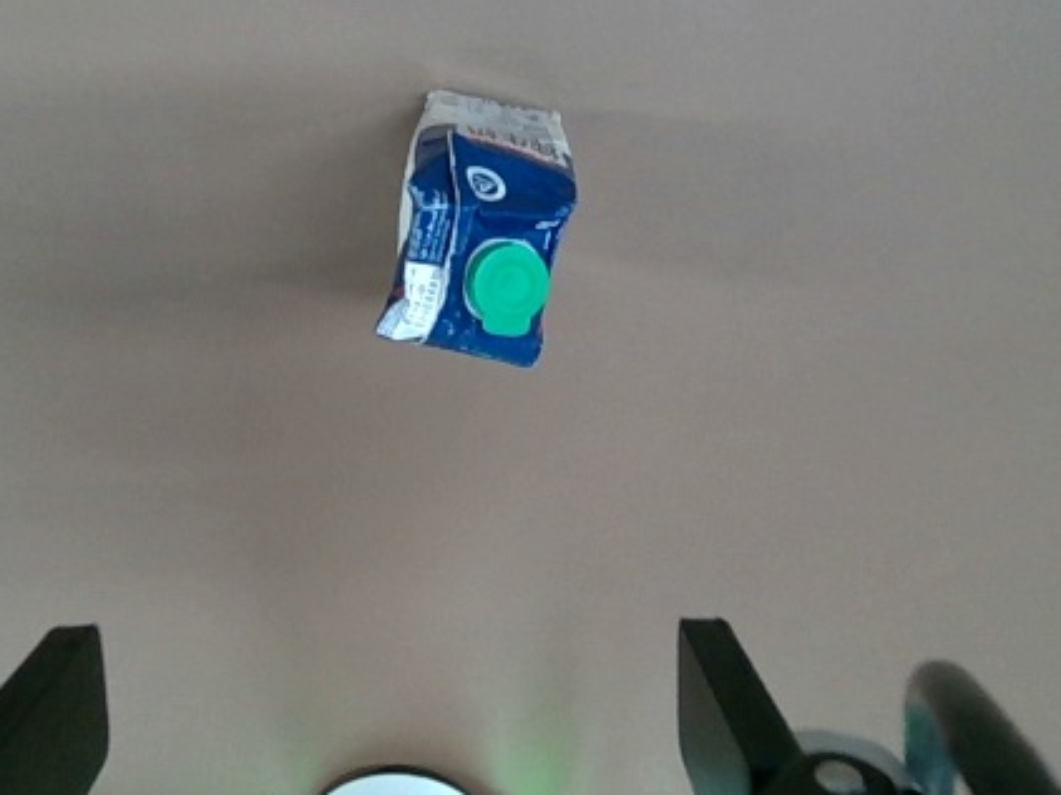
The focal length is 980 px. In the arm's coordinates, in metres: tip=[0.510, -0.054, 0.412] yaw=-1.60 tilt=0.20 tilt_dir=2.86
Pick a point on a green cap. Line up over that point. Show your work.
Green cap: at (478, 262)
Spot straight below the gripper: (450, 264)
Gap right in the picture: about 0.011 m
Gap up in the picture: about 0.000 m
Picture right, in the arm's axes = (cos(yaw), sin(yaw)) = (cos(-1.60), sin(-1.60)) = (-0.029, -1.000)
Picture up, in the arm's axes = (-sin(yaw), cos(yaw)) = (1.000, -0.029)
Move = gap right * picture right + gap up * picture up = 0.011 * (-0.029, -1.000) + 0.000 * (1.000, -0.029) = (0.000, -0.011) m
Goal = tip + move = (0.510, -0.054) + (0.000, -0.011) = (0.510, -0.065) m
Distance to move = sqrt(0.000^2 + (-0.011)^2) = 0.011 m
Lined up already (within 0.02 m)? 0.011 < 0.02, so yes
